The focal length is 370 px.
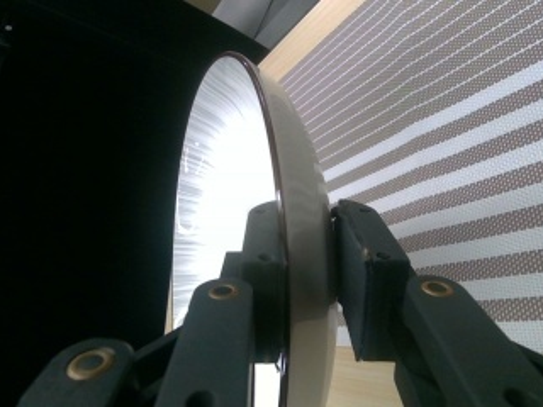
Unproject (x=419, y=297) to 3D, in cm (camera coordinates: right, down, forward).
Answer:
(2.7, 1.7, 6.7)

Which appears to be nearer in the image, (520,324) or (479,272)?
(520,324)

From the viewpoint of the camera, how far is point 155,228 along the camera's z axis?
1361 millimetres

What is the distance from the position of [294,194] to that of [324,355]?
0.039 meters

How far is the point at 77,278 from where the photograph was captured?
1.173m

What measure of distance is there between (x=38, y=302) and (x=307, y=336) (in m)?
1.260

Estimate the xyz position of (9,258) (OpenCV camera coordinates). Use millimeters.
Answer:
(-768, 162, 1082)

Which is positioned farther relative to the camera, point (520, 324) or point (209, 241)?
point (209, 241)

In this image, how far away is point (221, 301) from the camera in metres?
0.068

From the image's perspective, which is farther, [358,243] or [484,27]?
[484,27]

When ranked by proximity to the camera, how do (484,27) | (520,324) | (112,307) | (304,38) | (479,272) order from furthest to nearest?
(112,307), (304,38), (484,27), (479,272), (520,324)

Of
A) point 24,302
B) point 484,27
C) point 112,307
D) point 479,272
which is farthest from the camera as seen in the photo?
point 112,307

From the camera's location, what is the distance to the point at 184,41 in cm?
141.9

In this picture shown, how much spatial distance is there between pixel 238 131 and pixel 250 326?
0.493 ft

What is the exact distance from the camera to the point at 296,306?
0.081 metres

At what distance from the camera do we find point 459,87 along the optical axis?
240 mm

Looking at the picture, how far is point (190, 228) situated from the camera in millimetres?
236

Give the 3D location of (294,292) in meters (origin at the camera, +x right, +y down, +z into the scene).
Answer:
(0.005, 0.020, 0.081)

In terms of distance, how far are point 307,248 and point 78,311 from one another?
1268mm

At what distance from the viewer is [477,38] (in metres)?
0.235

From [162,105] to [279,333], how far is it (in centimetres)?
148.2

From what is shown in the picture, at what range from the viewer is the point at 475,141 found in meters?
0.222

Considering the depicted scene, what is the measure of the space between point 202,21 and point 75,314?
114.4cm
